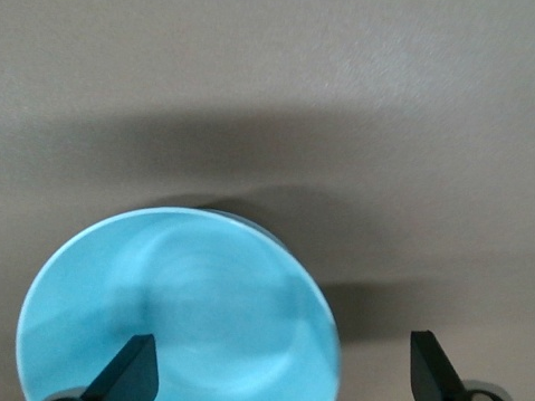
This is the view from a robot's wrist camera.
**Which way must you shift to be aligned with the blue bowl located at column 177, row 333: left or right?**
Left

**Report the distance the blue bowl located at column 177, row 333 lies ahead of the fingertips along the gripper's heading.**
About 35 mm

